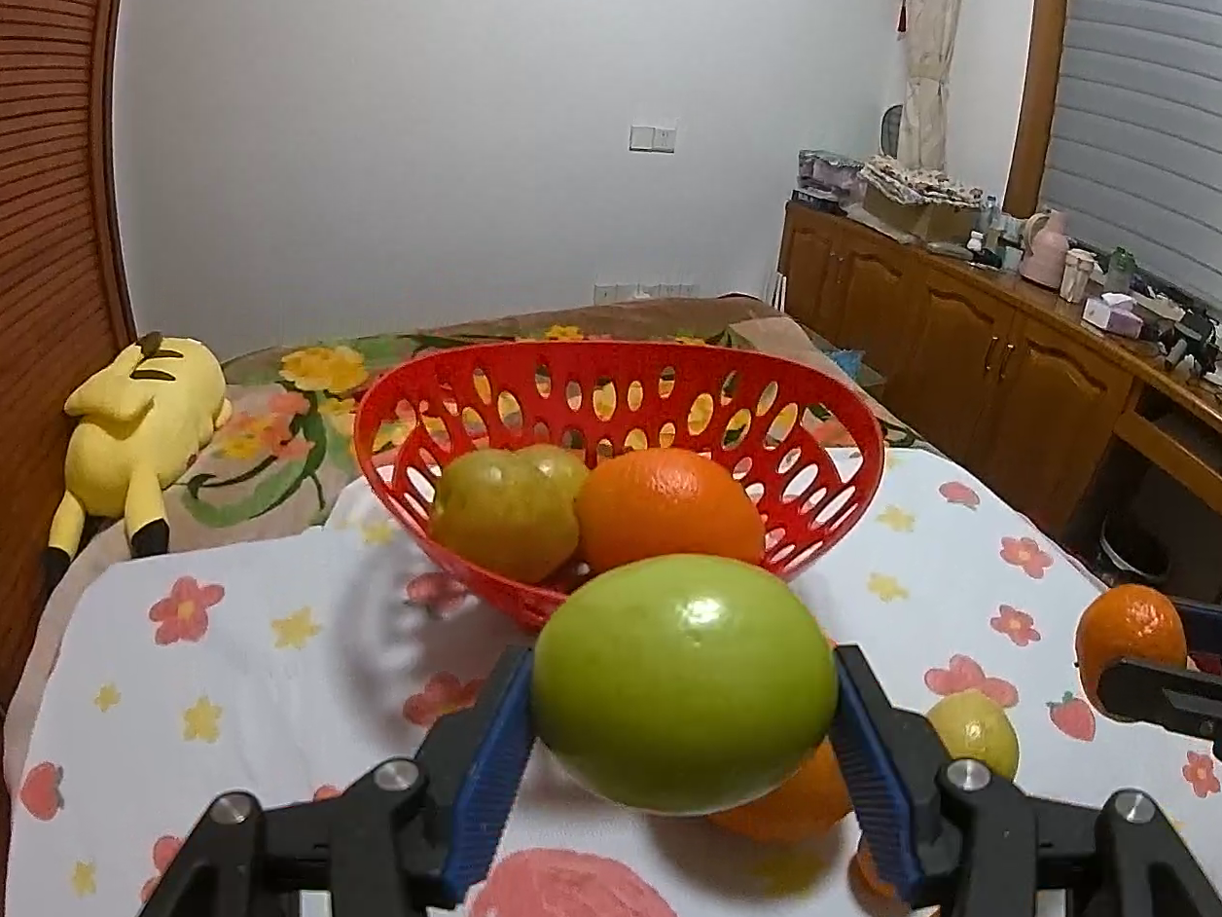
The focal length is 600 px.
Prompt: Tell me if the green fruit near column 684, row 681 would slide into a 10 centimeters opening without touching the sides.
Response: yes

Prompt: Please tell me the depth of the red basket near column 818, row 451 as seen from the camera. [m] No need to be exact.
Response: 0.32 meters

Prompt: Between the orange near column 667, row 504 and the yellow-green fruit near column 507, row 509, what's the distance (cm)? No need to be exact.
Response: 7 centimeters

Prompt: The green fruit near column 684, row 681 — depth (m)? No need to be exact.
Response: 0.09 meters

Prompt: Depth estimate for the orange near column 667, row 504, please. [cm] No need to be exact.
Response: 27 centimeters

